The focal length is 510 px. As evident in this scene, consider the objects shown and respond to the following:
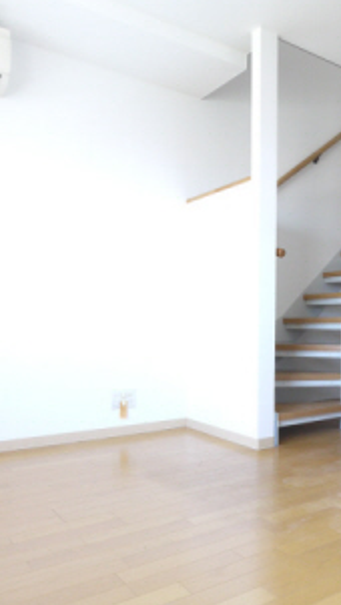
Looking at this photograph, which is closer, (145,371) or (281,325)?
(145,371)

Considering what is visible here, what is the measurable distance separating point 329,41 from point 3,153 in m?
2.06

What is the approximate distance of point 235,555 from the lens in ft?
5.23

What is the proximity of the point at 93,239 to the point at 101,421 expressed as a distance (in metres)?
1.18

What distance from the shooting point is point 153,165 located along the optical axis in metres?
3.61

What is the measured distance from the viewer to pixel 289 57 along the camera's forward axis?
13.6 feet

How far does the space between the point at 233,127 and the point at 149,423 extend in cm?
234

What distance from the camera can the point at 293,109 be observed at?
4374 mm

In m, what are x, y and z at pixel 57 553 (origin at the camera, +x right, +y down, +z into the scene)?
(-0.37, 0.85, 1.68)

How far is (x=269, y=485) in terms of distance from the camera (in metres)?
2.29

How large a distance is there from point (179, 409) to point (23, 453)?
1.12 meters

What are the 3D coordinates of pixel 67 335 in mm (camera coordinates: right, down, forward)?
(-630, 222, 3251)

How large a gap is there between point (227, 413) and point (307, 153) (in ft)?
8.28

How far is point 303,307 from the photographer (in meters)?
4.33

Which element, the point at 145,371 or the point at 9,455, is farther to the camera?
the point at 145,371

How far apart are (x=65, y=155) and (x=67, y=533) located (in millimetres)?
2283

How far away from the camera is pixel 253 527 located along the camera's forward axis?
1.81 meters

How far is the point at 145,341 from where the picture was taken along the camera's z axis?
11.5ft

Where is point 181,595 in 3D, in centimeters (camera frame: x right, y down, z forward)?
(3, 83, 136)

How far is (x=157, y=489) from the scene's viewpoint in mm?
2279

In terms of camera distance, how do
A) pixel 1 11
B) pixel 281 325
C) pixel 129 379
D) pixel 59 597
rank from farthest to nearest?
pixel 281 325 → pixel 129 379 → pixel 1 11 → pixel 59 597

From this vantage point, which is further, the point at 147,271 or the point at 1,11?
the point at 147,271

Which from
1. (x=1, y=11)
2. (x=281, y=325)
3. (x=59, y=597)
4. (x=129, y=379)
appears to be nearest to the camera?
(x=59, y=597)
